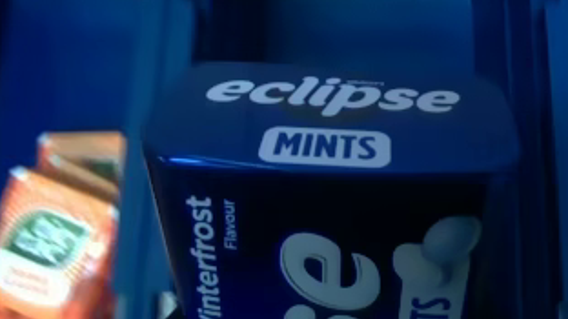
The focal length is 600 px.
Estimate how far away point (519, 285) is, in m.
0.164
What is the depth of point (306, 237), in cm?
6.1
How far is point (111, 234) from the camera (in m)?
0.168
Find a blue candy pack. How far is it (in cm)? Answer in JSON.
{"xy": [324, 170], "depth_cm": 5.7}
